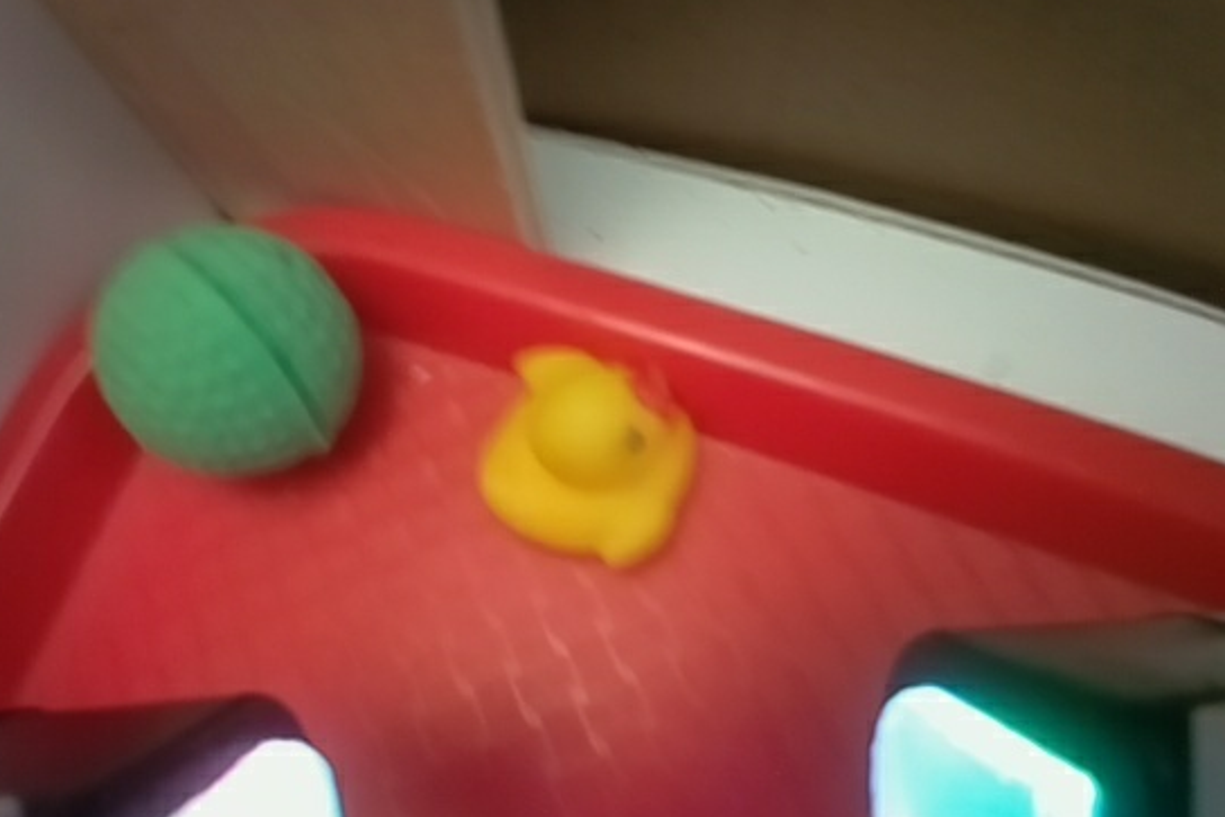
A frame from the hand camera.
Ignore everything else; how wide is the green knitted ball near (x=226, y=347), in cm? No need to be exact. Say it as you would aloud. Four centimetres.
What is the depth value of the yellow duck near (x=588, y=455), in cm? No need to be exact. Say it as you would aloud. Eleven centimetres.
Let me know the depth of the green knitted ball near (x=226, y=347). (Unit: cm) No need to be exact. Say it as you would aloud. Eleven centimetres.
